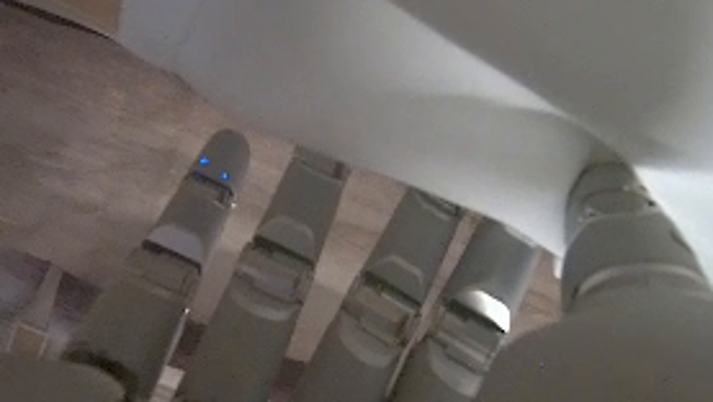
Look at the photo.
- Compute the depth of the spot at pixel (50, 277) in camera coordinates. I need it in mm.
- 434 millimetres
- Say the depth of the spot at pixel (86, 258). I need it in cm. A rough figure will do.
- 44 centimetres
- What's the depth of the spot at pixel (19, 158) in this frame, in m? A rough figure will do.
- 0.45 metres
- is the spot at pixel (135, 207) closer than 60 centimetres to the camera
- yes
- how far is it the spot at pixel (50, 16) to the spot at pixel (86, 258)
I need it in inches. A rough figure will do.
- 7 inches
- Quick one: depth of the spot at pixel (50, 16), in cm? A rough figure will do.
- 46 centimetres
